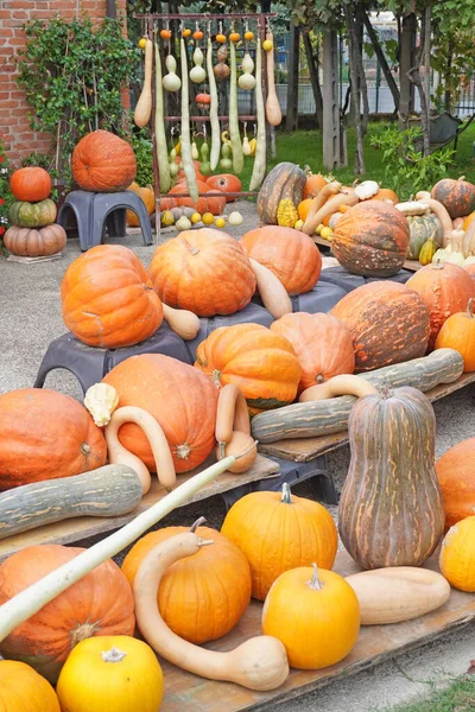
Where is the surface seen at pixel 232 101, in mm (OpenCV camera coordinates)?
(-52, -2459, 9477)

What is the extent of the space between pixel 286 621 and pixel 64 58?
25.0 feet

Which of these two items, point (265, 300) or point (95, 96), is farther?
point (95, 96)

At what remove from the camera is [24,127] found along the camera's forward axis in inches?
380

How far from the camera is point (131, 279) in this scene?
14.6ft

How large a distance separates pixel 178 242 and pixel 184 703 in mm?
2799

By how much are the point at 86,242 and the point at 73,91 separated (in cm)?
154

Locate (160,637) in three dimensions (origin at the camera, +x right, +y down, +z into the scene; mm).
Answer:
(-213, 783, 2727)

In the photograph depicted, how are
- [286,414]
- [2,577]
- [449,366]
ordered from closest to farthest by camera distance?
[2,577] → [286,414] → [449,366]

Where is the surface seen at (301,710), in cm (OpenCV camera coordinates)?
(18, 101, 279)

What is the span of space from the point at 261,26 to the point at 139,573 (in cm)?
747

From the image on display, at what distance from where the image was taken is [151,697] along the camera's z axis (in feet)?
7.88

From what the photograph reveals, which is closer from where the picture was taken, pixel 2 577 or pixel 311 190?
pixel 2 577

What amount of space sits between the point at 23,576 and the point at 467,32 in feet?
29.7

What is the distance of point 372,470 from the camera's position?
3.11 meters

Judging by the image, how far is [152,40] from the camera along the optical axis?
928cm

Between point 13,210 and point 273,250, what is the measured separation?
406 centimetres

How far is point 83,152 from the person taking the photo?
9.00 metres

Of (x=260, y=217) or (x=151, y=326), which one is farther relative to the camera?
(x=260, y=217)

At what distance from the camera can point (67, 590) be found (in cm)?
260

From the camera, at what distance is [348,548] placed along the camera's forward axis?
3.21m

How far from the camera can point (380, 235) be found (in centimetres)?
573

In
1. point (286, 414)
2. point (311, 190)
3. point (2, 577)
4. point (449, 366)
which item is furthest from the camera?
point (311, 190)
